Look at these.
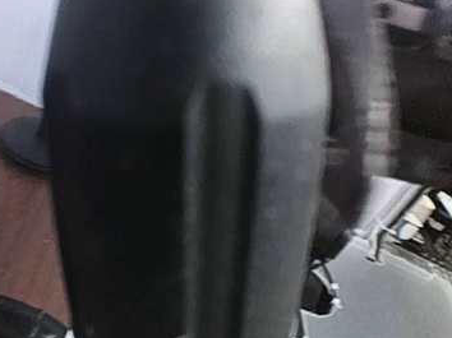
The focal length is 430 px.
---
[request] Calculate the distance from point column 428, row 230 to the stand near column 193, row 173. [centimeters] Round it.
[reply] 120
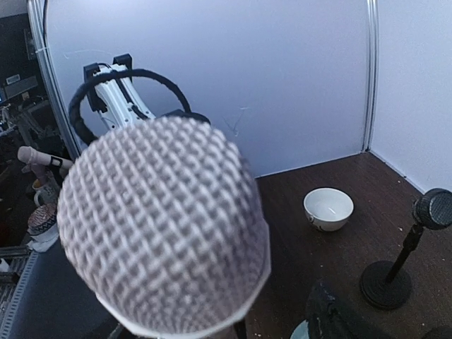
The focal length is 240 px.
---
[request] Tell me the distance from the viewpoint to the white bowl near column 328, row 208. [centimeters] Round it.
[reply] 55
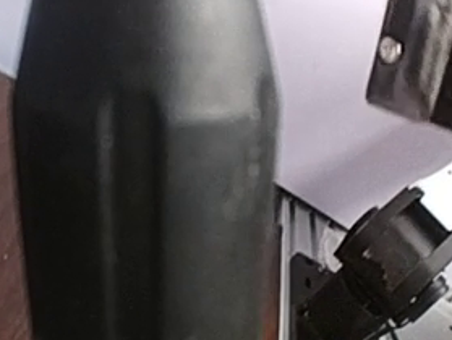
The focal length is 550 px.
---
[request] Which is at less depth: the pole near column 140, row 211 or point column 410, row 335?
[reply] pole near column 140, row 211
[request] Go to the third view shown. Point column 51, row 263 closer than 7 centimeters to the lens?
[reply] Yes
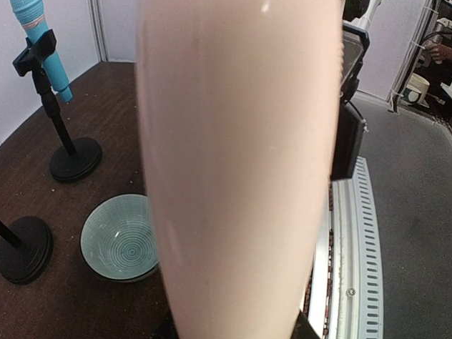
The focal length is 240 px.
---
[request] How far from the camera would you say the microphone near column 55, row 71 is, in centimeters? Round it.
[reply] 30
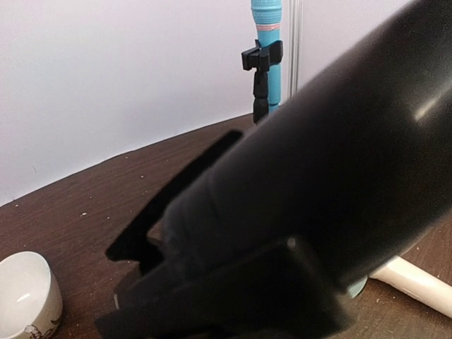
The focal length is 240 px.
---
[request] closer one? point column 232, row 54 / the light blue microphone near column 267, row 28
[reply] light blue microphone near column 267, row 28
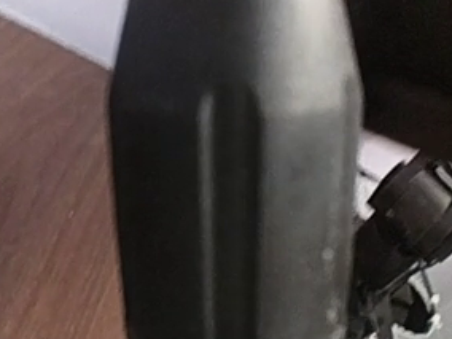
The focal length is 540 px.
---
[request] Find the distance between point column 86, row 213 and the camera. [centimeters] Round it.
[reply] 40
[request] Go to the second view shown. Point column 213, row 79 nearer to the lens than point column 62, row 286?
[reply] No
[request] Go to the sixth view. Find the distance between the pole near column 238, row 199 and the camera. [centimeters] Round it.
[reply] 4
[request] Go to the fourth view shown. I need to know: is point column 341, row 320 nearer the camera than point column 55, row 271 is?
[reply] Yes
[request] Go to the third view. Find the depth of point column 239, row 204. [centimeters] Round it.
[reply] 5
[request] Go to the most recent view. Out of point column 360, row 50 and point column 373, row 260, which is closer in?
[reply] point column 360, row 50
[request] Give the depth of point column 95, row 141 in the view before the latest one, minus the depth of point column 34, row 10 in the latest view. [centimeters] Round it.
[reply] -12
